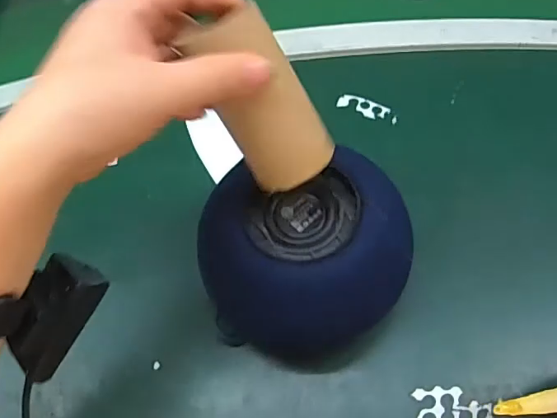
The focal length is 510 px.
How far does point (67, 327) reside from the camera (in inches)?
9.84

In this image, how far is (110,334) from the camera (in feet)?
1.18

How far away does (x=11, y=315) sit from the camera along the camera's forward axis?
21.9 centimetres

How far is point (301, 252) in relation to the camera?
0.905 feet

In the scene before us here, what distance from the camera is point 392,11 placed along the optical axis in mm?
817

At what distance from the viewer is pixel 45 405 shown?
1.099 ft

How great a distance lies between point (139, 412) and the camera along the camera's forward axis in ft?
1.08

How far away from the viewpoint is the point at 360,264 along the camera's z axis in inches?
10.98
